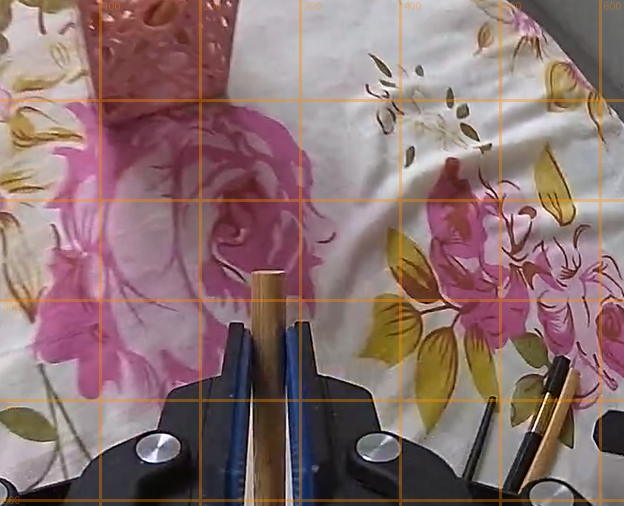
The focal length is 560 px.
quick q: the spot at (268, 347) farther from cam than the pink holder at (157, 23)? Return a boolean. False
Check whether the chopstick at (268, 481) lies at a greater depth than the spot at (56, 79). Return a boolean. False
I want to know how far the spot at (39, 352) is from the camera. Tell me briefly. From the lens, the spot at (39, 352) is about 20.7 cm away.
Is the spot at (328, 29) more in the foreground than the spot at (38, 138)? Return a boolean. False
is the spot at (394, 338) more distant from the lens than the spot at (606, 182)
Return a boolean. False
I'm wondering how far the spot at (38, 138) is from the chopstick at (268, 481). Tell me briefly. Measured point to point, the chopstick at (268, 481) and the spot at (38, 138) are 20.5 cm apart.
